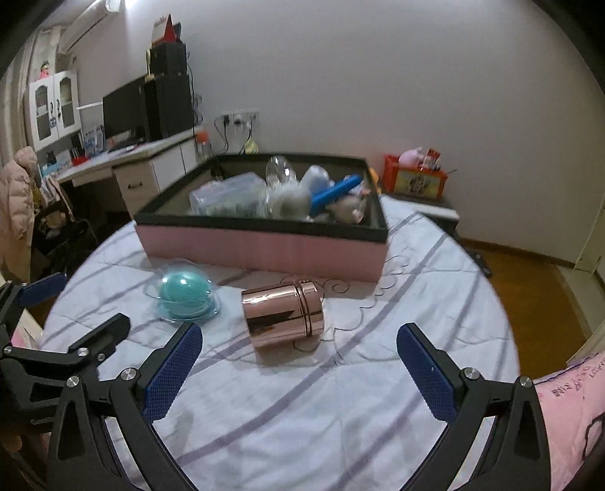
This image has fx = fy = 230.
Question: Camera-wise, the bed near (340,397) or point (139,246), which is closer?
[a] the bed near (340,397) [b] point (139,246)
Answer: [a] the bed near (340,397)

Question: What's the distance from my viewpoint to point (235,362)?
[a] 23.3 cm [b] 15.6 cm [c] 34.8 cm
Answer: [b] 15.6 cm

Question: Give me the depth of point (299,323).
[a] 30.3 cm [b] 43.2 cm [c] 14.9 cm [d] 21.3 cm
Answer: [c] 14.9 cm

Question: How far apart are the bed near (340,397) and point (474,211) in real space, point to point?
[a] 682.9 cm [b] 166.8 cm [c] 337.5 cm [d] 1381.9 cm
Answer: [b] 166.8 cm

